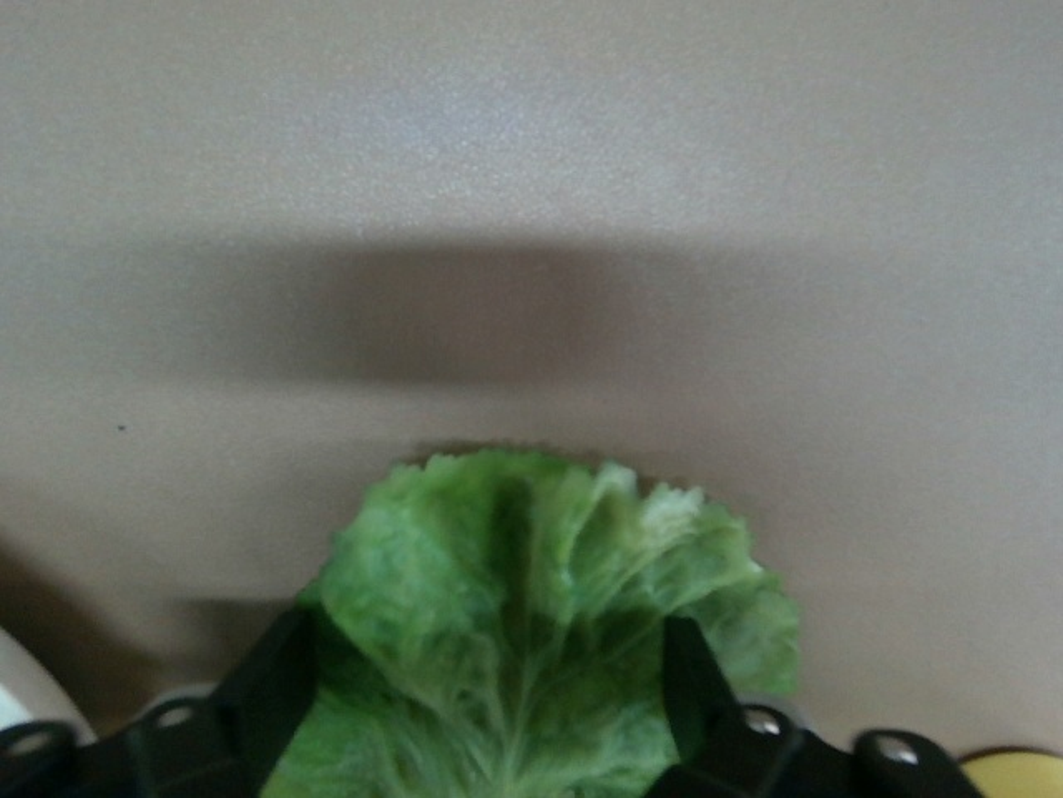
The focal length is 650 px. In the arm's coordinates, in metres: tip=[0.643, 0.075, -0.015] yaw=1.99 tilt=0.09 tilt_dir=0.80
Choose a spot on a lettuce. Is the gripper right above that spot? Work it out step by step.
Lettuce: at (492, 597)
Where the gripper would land: (493, 635)
Gap right in the picture ≈ 0.000 m
Gap up in the picture ≈ 0.023 m
Picture right, in the arm's axes = (cos(yaw), sin(yaw)) = (cos(1.99), sin(1.99)) = (-0.407, 0.913)
Picture up, in the arm's axes = (-sin(yaw), cos(yaw)) = (-0.913, -0.407)
Move = gap right × picture right + gap up × picture up = 0.000 × (-0.407, 0.913) + 0.023 × (-0.913, -0.407) = (-0.021, -0.009) m
New position = tip + move = (0.643, 0.075) + (-0.021, -0.009) = (0.622, 0.066) m
Distance to move = √((-0.021)² + (-0.009)²) = 0.023 m
Lined up (within 0.02 m)? 0.023 ≥ 0.02, so no
